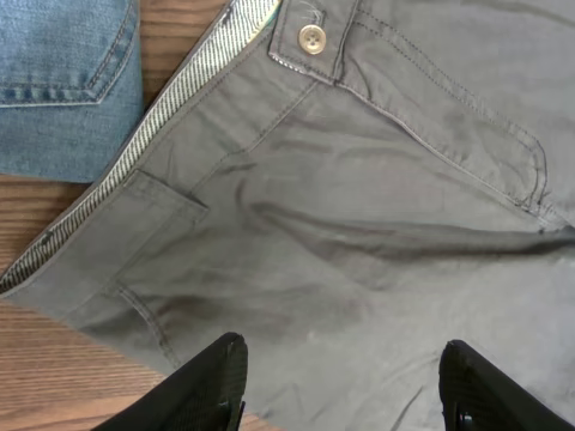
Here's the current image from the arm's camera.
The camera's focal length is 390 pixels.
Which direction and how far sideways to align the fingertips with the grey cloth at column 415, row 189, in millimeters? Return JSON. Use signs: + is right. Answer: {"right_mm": 47}
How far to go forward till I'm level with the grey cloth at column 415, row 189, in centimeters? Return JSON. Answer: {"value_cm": 17.7}
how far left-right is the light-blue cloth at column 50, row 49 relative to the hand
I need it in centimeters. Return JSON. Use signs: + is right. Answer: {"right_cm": -12.9}
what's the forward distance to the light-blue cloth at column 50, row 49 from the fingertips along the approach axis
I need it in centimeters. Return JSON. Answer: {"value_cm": 11.2}
